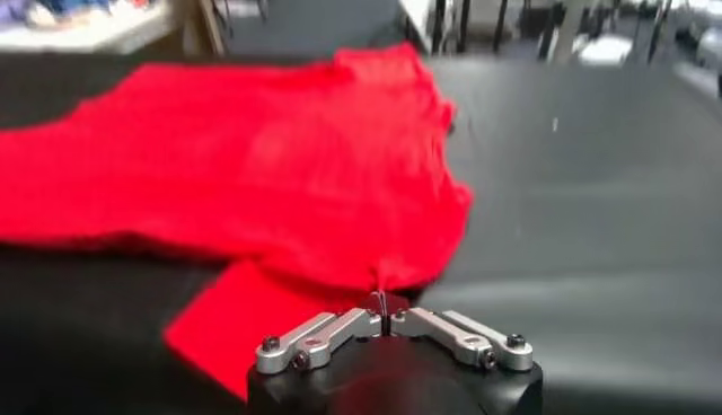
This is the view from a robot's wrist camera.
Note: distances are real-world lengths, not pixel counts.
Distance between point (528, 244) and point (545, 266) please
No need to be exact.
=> About 1 inch, straight-line.
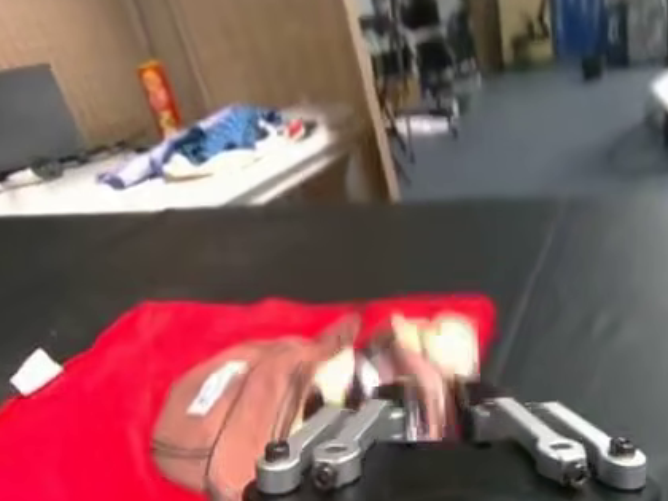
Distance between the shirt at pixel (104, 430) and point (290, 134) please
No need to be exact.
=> About 34 inches, straight-line.
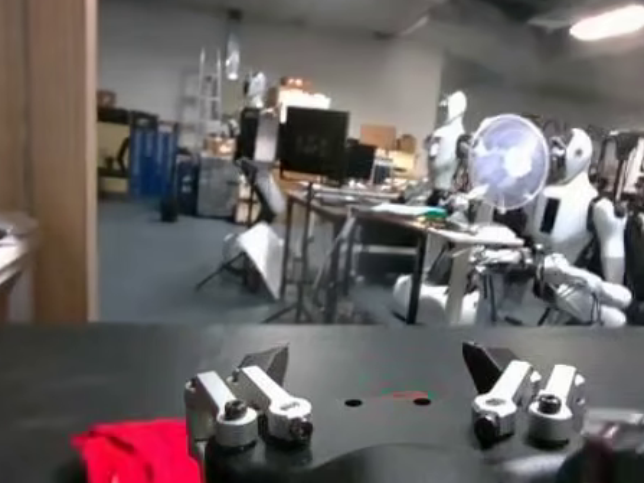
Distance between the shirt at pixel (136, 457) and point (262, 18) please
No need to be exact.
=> About 299 inches, straight-line.
